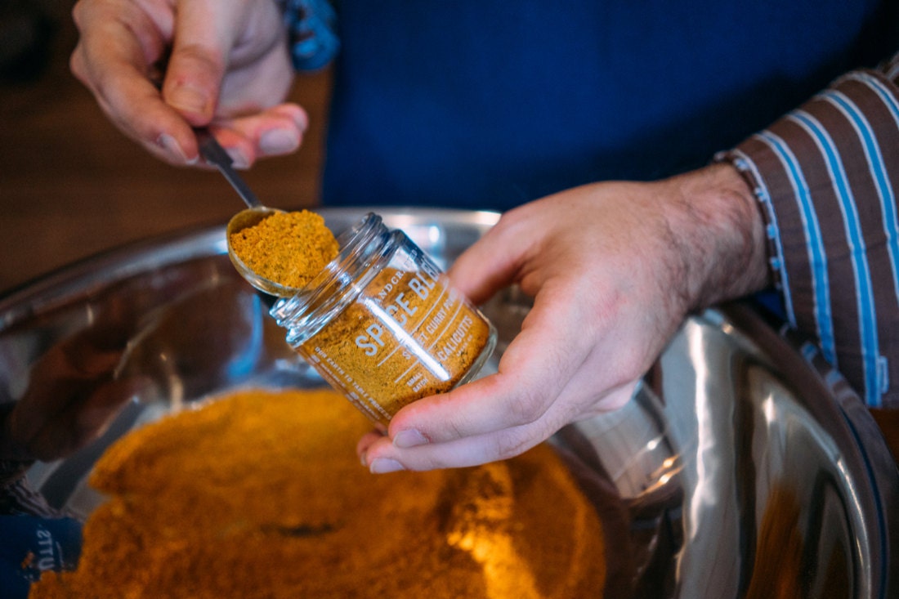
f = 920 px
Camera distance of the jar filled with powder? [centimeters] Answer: 31
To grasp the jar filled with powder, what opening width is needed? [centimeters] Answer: 6
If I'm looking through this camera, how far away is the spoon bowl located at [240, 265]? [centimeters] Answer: 32
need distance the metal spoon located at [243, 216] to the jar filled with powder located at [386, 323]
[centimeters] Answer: 7
